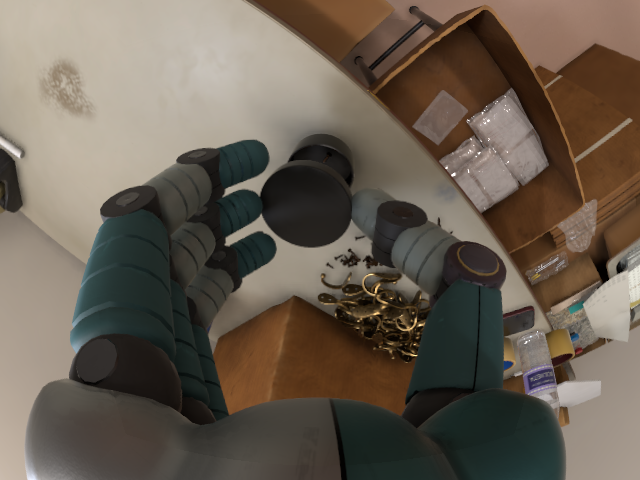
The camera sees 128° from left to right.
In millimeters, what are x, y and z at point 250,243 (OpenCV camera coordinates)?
(-50, 3, 204)

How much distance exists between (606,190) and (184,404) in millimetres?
671

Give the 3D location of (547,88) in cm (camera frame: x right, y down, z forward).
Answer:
(68.4, -45.5, 58.5)

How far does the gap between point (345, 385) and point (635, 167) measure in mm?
680

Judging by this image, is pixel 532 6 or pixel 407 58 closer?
pixel 407 58

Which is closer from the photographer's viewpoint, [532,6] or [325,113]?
[325,113]

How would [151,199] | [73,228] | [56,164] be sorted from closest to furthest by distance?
[151,199] < [56,164] < [73,228]

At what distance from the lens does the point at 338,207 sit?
19.2 cm

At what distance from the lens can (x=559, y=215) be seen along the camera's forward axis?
0.366 meters

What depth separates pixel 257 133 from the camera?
0.810 feet

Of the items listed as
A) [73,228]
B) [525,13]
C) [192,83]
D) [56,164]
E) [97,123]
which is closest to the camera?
[192,83]

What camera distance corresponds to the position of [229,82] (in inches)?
8.39

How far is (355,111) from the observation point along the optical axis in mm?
221

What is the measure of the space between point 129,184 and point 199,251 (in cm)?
25.4

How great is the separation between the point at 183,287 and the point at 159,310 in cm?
7.9

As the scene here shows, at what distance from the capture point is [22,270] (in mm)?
397

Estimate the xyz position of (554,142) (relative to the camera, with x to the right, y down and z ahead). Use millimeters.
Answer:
(361, -150, 321)

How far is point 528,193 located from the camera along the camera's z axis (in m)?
0.435

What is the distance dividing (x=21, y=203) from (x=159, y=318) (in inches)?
27.04

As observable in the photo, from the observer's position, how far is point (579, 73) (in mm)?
546

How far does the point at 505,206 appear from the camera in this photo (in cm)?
46.9

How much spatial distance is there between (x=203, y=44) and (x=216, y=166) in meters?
0.137

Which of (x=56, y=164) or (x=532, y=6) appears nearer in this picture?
(x=56, y=164)
